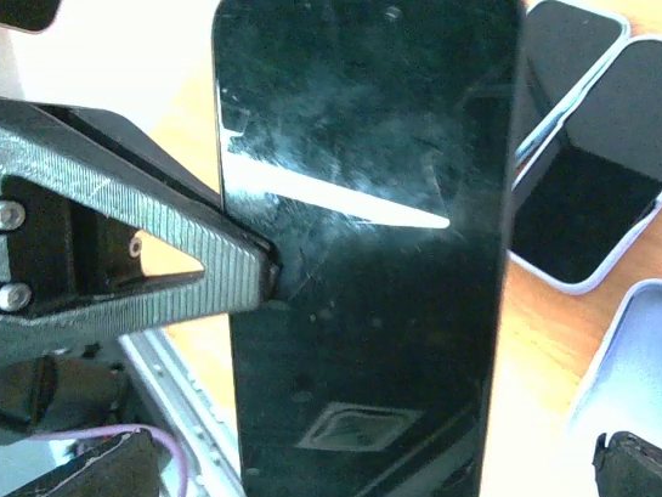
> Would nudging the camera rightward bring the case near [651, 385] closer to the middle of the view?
yes
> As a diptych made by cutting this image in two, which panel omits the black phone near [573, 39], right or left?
left
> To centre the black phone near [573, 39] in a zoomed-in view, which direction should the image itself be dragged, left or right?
left
